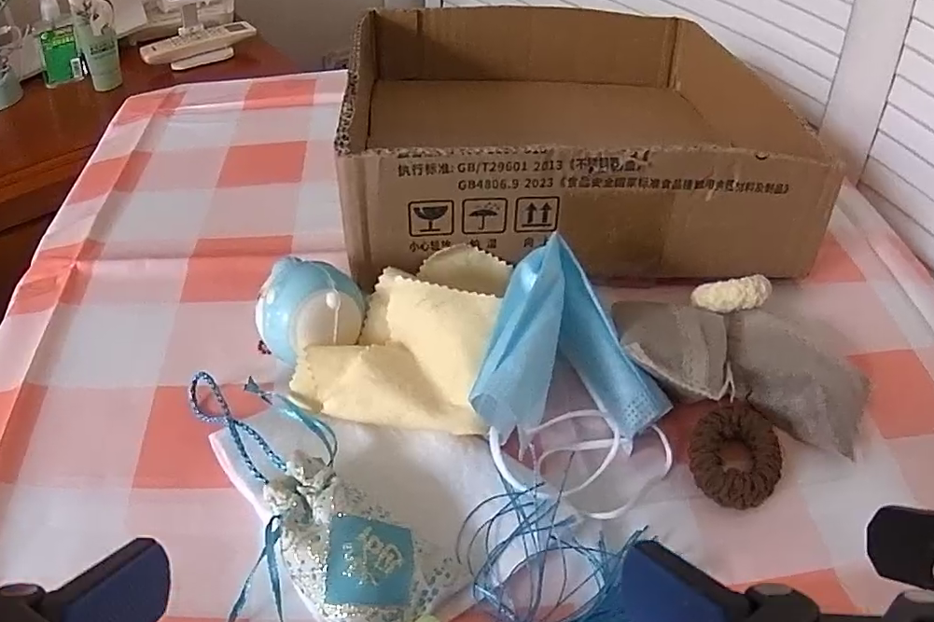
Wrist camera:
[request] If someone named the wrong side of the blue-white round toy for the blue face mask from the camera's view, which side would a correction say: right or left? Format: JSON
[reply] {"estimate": "right"}
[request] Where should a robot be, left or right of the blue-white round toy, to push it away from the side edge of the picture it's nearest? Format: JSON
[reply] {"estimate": "left"}
